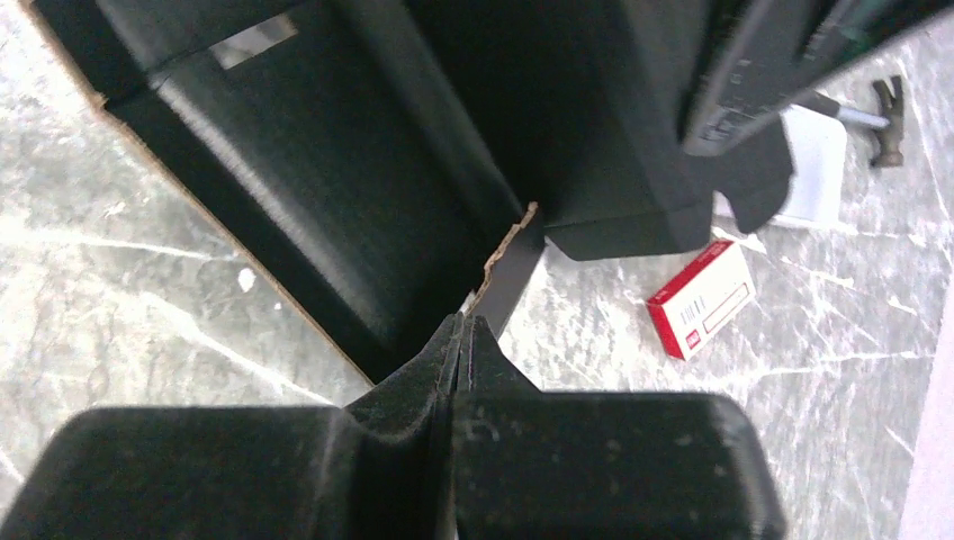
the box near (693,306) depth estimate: 273 millimeters.
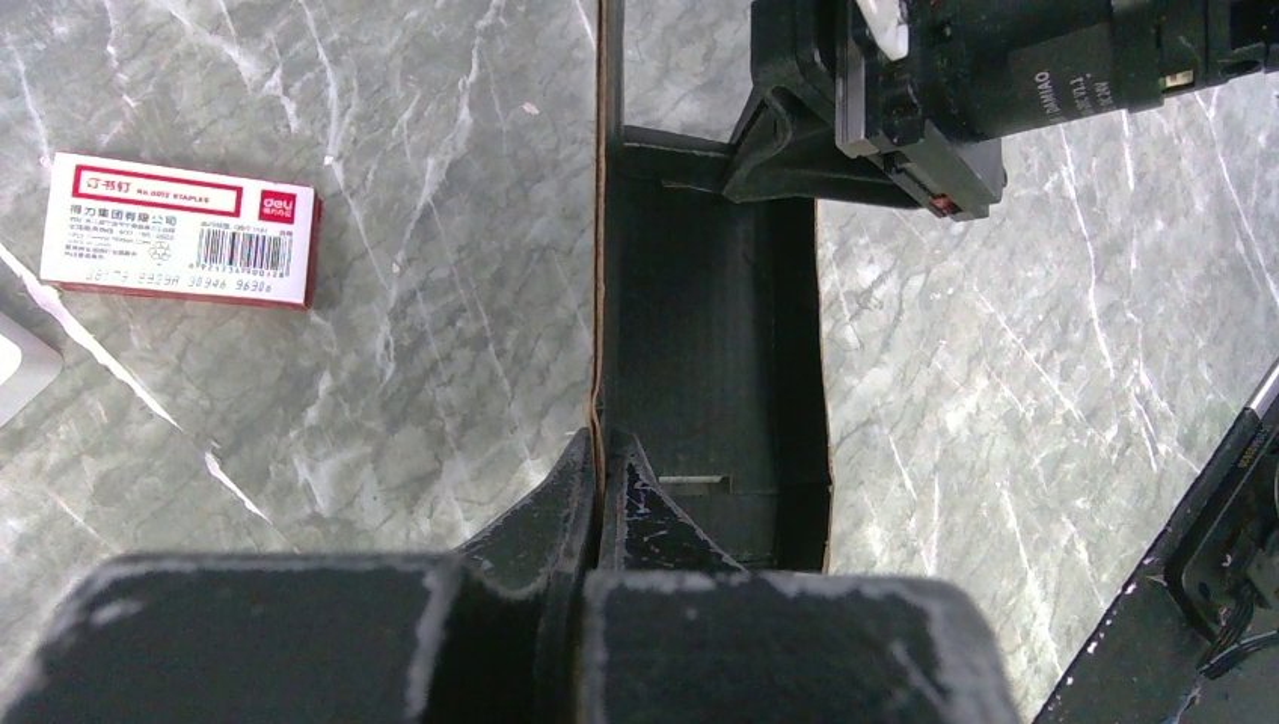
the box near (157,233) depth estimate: 192 millimeters.
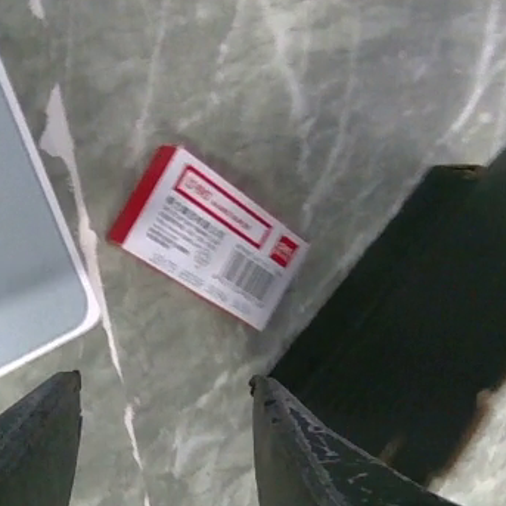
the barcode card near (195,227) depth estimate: 215 millimeters.
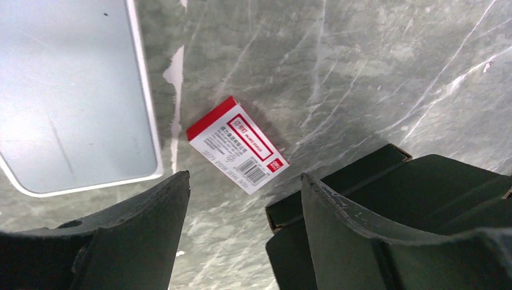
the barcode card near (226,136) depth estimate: 159 millimeters.
